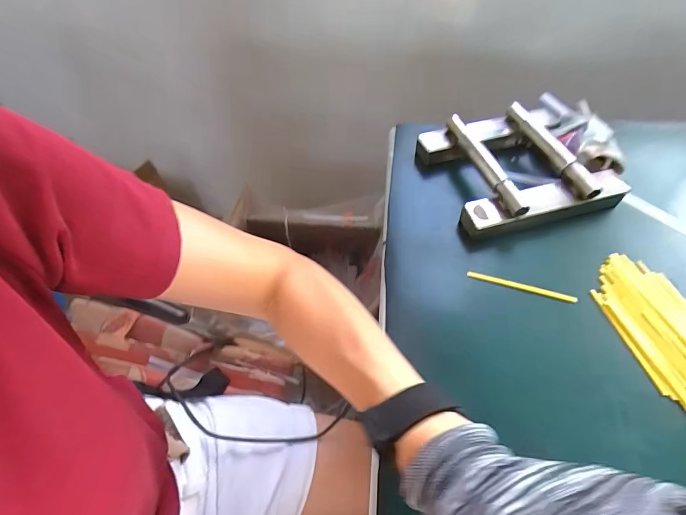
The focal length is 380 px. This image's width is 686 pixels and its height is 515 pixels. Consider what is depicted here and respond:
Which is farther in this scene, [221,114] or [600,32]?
[221,114]

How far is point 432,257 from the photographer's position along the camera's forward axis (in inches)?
17.49

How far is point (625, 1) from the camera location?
0.95 meters

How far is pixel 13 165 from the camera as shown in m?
0.17

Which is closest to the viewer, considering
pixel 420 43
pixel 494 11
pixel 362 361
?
pixel 362 361

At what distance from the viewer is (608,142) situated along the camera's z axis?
490mm

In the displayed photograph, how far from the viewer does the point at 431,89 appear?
48.92 inches

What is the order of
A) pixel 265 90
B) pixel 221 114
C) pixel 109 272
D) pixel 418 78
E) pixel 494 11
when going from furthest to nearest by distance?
pixel 221 114 > pixel 265 90 > pixel 418 78 > pixel 494 11 > pixel 109 272

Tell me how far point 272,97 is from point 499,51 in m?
0.80

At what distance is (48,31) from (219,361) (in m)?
1.27

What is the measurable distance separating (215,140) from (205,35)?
547mm

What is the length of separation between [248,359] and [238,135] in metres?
1.33

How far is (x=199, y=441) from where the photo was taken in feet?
1.44

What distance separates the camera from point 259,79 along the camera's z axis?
1.35 meters

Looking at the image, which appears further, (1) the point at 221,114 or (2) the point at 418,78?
(1) the point at 221,114

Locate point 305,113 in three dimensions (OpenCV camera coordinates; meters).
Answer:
(-0.145, -0.557, 1.472)

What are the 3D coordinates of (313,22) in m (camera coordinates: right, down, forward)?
(-0.079, -0.623, 1.011)

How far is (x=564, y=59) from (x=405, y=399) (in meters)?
1.24

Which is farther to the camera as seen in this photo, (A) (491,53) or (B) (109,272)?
(A) (491,53)

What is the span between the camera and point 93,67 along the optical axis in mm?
1277

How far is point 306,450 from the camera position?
48.0cm

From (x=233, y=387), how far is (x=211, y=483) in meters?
0.15

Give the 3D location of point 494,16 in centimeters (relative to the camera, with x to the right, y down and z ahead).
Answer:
(36.1, -57.4, 90.9)
